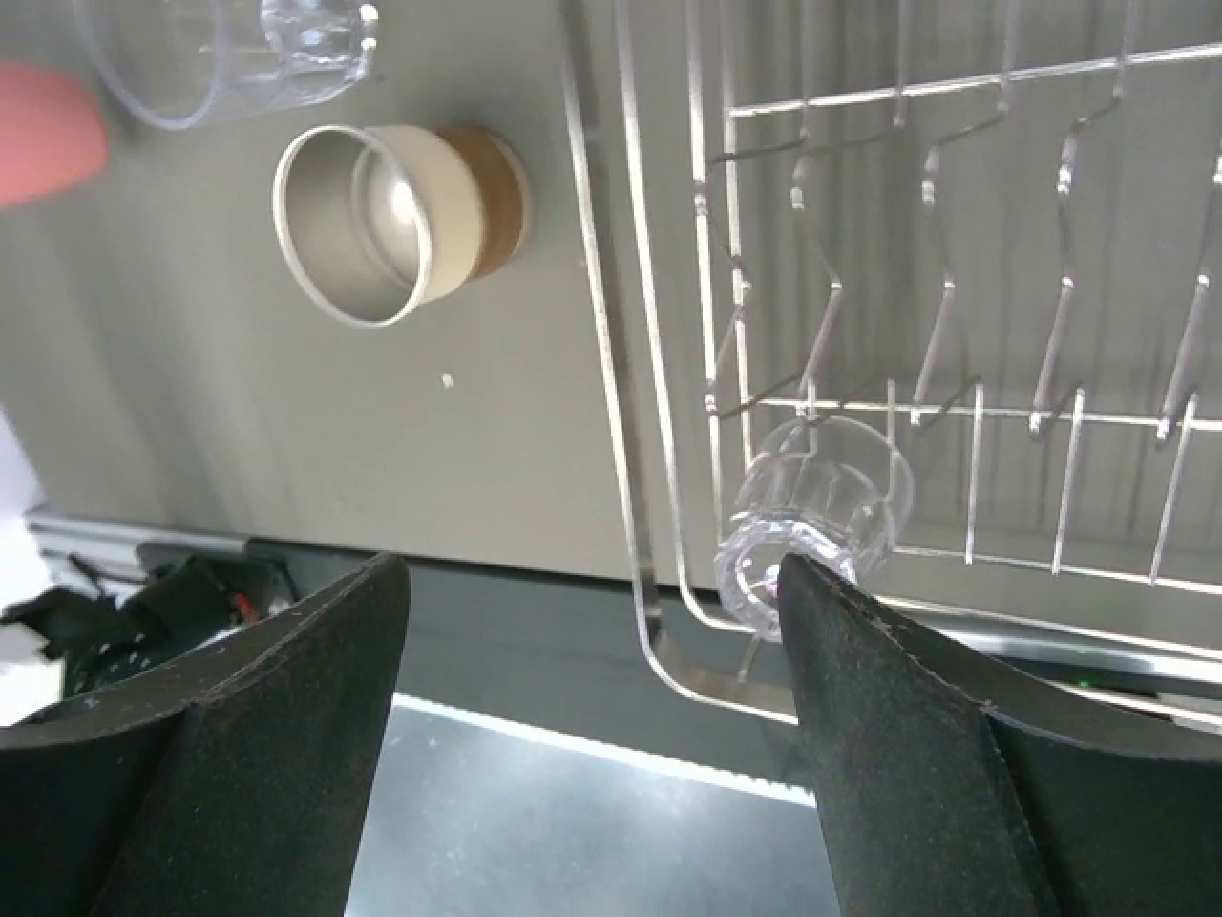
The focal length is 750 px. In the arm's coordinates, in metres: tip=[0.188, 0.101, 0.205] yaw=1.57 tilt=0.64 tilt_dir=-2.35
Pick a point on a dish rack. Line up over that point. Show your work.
Dish rack: pixel (930, 224)
Going straight down, the gripper lands at: (816, 338)
Gap right in the image ≈ 0.035 m
Gap up in the image ≈ 0.047 m
Image right, in the arm's axes = (cos(yaw), sin(yaw)) = (cos(1.57), sin(1.57)) = (0.001, 1.000)
Image up, in the arm's axes = (-sin(yaw), cos(yaw)) = (-1.000, 0.001)
Move = gap right × image right + gap up × image up = 0.035 × (0.001, 1.000) + 0.047 × (-1.000, 0.001) = (-0.047, 0.035) m
Target = tip + move = (0.188, 0.101) + (-0.047, 0.035) = (0.141, 0.136) m
Length of the move = √((-0.047)² + 0.035²) = 0.059 m
Lined up already (within 0.02 m)? 0.059 ≥ 0.02, so no
